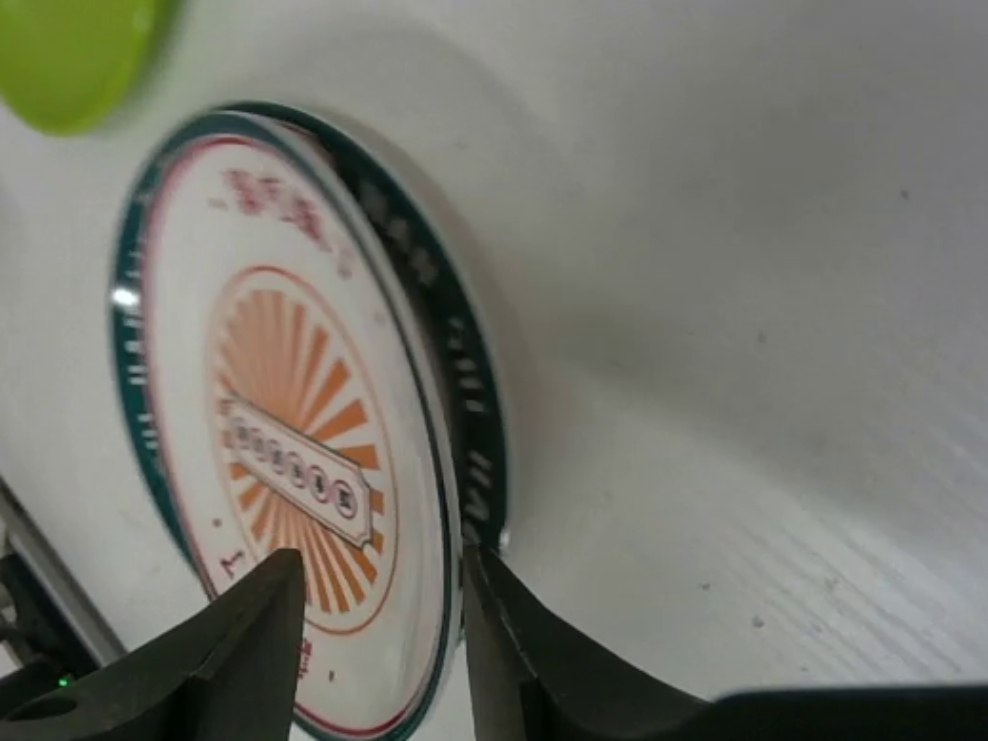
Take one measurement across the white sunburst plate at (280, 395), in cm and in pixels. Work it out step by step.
Real span: about 17.7 cm
Opposite edges: (183, 128), (402, 738)
Span in the image = sqrt((402 - 183)^2 + (738 - 128)^2) = 648 px
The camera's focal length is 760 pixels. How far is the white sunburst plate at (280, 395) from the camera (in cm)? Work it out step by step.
Distance from the camera = focal length * real span / span in the image = 760 * 17.7 / 648 = 20.8 cm
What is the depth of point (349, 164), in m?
0.180
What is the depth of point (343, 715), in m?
0.221
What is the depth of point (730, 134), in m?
0.140
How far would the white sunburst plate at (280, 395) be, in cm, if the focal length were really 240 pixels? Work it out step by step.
Distance from the camera = focal length * real span / span in the image = 240 * 17.7 / 648 = 6.6 cm
